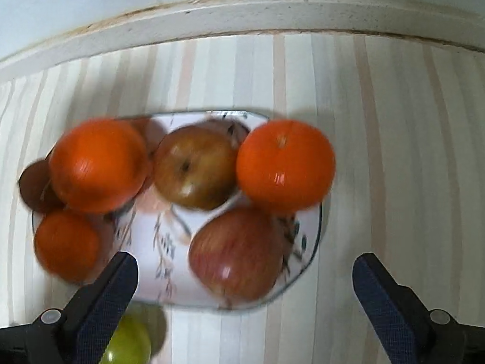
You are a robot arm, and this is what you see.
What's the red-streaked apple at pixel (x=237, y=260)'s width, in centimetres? 5.6 cm wide.
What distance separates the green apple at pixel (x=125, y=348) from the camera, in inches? 7.2 in.
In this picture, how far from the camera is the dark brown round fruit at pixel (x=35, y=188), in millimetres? 202 mm, roughly.
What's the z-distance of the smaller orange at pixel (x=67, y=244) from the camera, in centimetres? Depth: 19.8 cm.
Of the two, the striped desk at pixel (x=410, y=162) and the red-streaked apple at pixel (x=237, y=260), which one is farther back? The striped desk is the farther one.
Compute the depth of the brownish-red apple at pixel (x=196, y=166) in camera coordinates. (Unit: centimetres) The depth is 18.6 cm.
